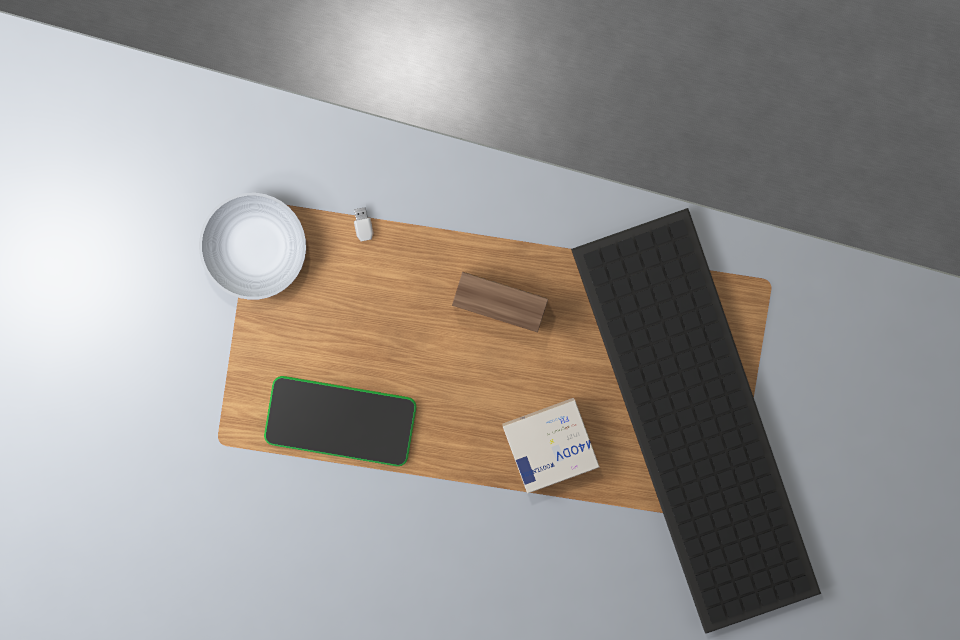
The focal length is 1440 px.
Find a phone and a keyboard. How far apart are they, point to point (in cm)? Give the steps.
Phone: at (340, 421), depth: about 152.7 cm
Keyboard: at (696, 420), depth: about 152.2 cm
Difference across the image: about 37.7 cm
Depth difference = 152.7 - 152.2 = 0.5 cm
Straight-line distance = sqrt(difference across the image^2 + depth difference^2) = sqrt(37.7^2 + 0.5^2) = 37.7 cm
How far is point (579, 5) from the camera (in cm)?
220.9
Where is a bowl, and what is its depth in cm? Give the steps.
Location: (252, 246)
Edges: (199, 246), (305, 246)
Apparent size = 305 - 199 = 106 px
True size: about 11.0 cm
Distance = focal length * true size / apparent size = 1440 * 11.0 / 106 = 149.4 cm
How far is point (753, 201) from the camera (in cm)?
222.2
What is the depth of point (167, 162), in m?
1.525
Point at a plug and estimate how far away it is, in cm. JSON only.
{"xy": [363, 225], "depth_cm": 151.7}
